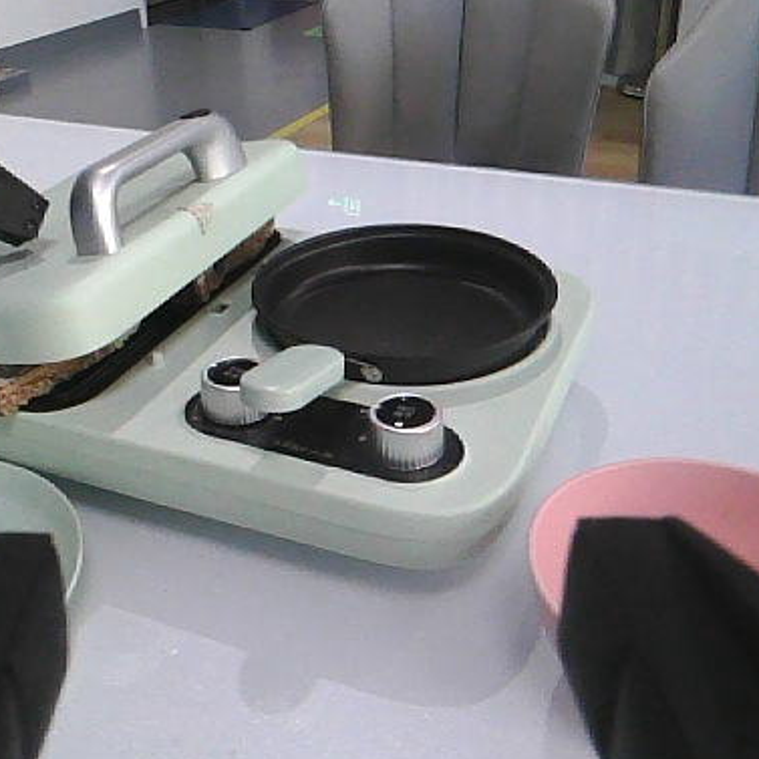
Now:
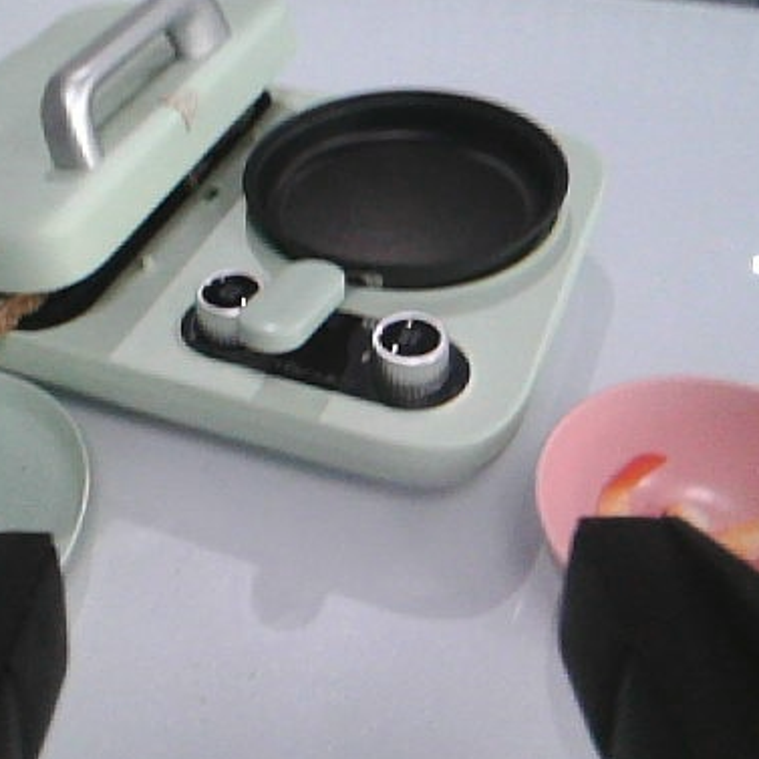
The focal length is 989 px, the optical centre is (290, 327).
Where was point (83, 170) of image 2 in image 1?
[104, 254]
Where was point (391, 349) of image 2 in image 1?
[387, 422]
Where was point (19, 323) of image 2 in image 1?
[28, 403]
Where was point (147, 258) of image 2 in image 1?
[158, 355]
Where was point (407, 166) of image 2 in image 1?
[408, 290]
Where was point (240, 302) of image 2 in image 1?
[242, 377]
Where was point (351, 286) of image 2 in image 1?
[351, 375]
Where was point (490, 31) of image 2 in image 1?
[489, 205]
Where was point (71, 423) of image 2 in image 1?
[70, 509]
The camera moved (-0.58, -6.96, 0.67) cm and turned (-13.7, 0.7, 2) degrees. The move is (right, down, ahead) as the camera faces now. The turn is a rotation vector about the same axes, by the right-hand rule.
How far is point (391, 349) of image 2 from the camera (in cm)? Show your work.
In image 1: (387, 422)
Lens distortion: small
Without the rotation = (387, 422) rotated by (13.7, -0.7, -2) degrees = (374, 181)
Shift in y = 181 − 349 = -168 px
Pixels from centre = 181 − 327 = -146 px
Depth = (focal length × move down − pixels from centre × move ahead) ÷ shift = (989 × (-6.96) − (-146) × 0.67) ÷ (-168) = (-6883.44 − (-97.82)) ÷ (-168) = -6785.62 ÷ (-168) = 40.4 cm
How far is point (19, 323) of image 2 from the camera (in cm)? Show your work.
In image 1: (28, 403)
Lens distortion: small
Without the rotation = (28, 403) rotated by (13.7, -0.7, -2) degrees = (11, 174)
Shift in y = 174 − 323 = -149 px
Pixels from centre = 174 − 327 = -153 px
Depth = (focal length × move down − pixels from centre × move ahead) ÷ shift = (989 × (-6.96) − (-153) × 0.67) ÷ (-149) = (-6883.44 − (-102.51)) ÷ (-149) = -6780.93 ÷ (-149) = 45.5 cm
